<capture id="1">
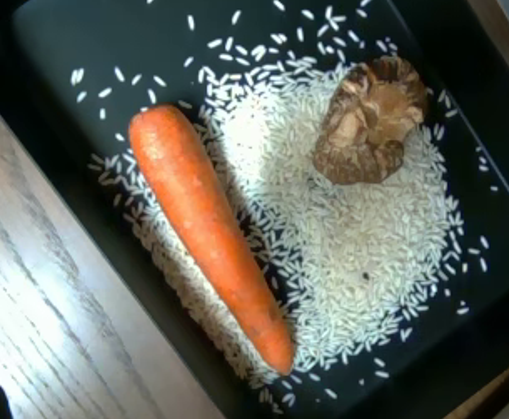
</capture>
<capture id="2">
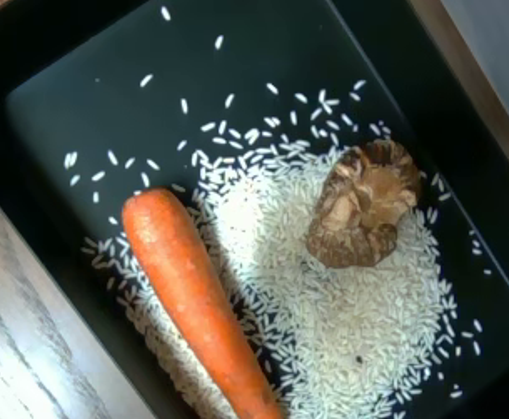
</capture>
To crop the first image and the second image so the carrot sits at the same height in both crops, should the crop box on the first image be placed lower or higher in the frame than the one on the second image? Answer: Higher.
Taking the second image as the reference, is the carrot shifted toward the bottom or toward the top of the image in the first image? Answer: Toward the top.
